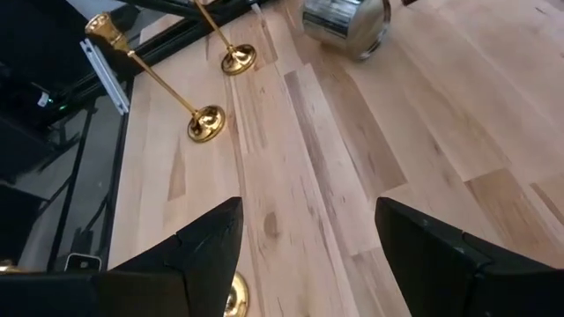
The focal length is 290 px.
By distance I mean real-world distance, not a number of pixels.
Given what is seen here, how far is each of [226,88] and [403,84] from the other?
27.6 centimetres

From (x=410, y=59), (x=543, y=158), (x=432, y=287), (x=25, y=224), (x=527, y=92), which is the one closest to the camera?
(x=432, y=287)

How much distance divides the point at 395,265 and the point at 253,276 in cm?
23.9

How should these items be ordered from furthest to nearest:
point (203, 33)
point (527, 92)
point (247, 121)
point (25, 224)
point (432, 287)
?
point (25, 224), point (203, 33), point (247, 121), point (527, 92), point (432, 287)

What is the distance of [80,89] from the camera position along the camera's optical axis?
663 millimetres

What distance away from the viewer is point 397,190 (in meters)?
0.284

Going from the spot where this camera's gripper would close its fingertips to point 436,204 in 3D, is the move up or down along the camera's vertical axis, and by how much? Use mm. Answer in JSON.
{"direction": "down", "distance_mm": 25}

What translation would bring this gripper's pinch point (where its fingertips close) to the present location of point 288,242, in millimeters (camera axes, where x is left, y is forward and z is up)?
(9, 194, -71)

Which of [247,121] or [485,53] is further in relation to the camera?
[247,121]

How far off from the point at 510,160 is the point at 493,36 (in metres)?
0.160

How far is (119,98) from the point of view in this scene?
56.3cm

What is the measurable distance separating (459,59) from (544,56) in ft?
0.245

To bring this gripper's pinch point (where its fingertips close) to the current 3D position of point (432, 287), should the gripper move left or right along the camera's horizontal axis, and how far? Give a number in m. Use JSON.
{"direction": "right", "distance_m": 0.027}

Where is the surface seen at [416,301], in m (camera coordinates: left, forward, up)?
(-0.036, 0.080, -0.041)

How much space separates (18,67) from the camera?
24.02 inches

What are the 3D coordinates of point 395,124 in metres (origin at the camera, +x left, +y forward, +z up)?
(-0.121, 0.320, 0.038)

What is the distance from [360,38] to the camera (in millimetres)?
363

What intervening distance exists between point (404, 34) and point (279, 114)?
0.647 feet

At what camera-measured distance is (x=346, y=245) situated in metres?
0.279

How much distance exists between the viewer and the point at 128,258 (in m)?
0.381

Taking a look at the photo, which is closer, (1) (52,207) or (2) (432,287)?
(2) (432,287)

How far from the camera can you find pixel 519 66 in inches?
11.59

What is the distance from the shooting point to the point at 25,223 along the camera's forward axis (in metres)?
1.964

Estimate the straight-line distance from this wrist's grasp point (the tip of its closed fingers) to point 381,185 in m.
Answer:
0.204

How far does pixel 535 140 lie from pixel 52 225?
8.202 feet

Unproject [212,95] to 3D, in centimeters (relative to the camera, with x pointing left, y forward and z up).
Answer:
(12.5, 47.7, 10.5)
